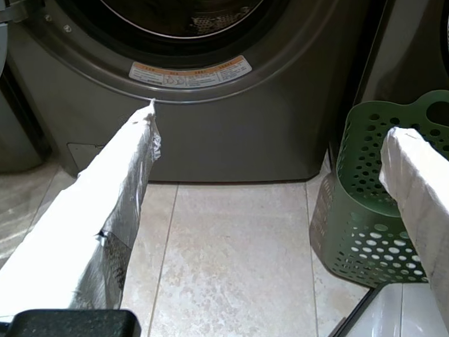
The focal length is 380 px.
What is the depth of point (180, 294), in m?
0.801
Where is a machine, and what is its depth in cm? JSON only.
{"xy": [263, 36], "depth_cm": 69.9}
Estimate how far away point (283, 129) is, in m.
0.837
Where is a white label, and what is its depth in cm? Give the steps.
Position in the image: (207, 76)
Endpoints: (130, 77), (251, 69)
Size in the image = sqrt((251 - 130)^2 + (77 - 69)^2) = 121 px
Real size: about 24.3 cm
Distance = focal length * real size / size in the image = 380 * 24.3 / 121 = 76.3 cm
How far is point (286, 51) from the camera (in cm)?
70.1
